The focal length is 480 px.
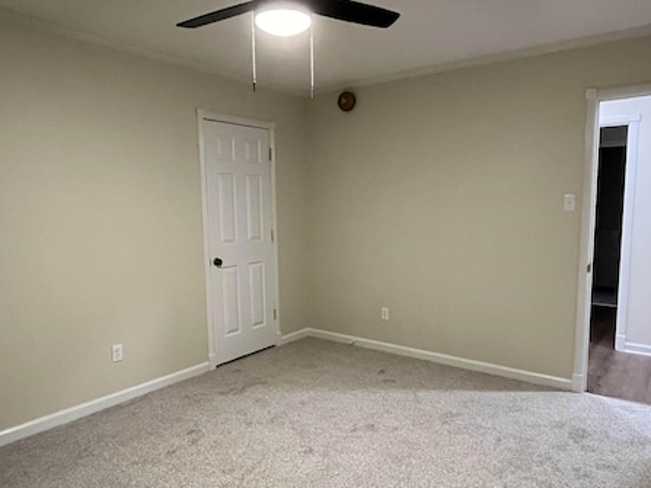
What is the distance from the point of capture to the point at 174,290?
3.63 m

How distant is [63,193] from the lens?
2987mm

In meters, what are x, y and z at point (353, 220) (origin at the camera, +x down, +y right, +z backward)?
(-0.21, 0.26, -4.43)

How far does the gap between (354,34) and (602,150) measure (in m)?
5.18

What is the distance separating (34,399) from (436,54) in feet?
11.2

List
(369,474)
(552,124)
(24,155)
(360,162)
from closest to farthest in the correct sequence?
(369,474) < (24,155) < (552,124) < (360,162)

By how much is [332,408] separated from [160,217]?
1.81 m

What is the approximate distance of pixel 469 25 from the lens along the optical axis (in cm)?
286

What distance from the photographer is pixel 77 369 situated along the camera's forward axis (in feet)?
10.1

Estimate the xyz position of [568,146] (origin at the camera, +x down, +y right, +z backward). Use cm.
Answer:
(-66, 166, -326)

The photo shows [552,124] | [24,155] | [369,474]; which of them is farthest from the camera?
[552,124]

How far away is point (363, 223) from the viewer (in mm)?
4360

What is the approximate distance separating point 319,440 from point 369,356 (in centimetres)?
153

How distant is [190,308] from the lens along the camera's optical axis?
3758 millimetres

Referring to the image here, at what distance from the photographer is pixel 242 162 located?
13.5 ft

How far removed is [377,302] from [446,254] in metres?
0.82

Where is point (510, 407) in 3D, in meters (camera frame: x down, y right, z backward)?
(1.07, 1.21, -3.11)

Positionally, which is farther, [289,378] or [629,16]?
[289,378]

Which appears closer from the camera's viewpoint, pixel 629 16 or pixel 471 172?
pixel 629 16

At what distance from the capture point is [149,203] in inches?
136

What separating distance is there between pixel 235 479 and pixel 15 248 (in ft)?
5.84

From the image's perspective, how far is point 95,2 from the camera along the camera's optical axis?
2.55 meters

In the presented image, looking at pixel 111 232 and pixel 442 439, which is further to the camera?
pixel 111 232
